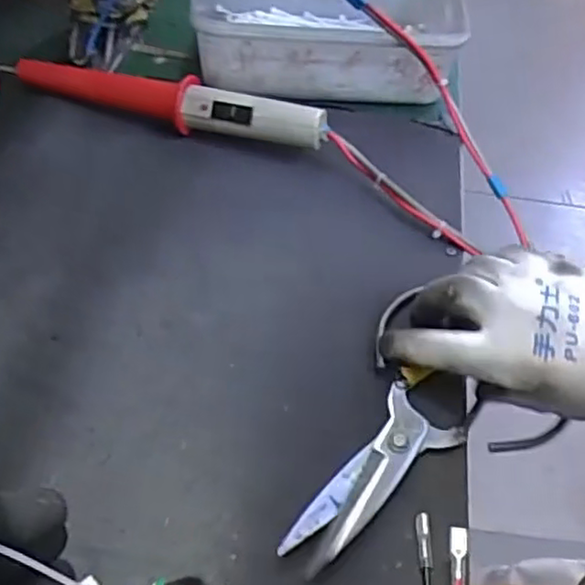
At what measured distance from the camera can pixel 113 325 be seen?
0.403m

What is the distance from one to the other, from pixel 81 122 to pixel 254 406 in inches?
11.51

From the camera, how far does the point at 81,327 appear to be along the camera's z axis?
15.74 inches

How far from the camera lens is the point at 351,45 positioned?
0.524m

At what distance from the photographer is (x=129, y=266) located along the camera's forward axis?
17.14 inches

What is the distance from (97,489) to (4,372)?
0.091 metres

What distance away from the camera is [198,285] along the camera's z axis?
0.428 meters

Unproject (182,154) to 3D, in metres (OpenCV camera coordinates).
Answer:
(-0.084, -0.105, 0.512)

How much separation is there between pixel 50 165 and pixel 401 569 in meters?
0.361

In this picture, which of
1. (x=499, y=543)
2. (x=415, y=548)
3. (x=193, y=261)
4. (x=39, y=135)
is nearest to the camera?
(x=415, y=548)

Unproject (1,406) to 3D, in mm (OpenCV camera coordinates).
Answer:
(-155, 61, 362)

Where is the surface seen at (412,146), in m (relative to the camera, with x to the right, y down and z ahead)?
(0.097, -0.119, 0.546)

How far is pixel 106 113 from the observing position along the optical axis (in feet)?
1.771

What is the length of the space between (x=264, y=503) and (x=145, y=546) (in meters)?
0.060

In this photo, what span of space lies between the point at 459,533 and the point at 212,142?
0.336 meters

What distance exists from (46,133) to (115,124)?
53 mm

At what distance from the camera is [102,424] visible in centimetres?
36.2

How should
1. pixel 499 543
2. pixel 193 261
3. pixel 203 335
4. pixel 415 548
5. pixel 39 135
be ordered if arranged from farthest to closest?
pixel 499 543
pixel 39 135
pixel 193 261
pixel 203 335
pixel 415 548

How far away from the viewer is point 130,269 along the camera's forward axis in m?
0.434

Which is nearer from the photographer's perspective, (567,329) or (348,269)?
(567,329)

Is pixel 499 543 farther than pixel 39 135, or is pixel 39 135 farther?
pixel 499 543

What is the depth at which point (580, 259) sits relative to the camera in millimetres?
1518

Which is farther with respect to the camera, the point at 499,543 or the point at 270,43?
the point at 499,543
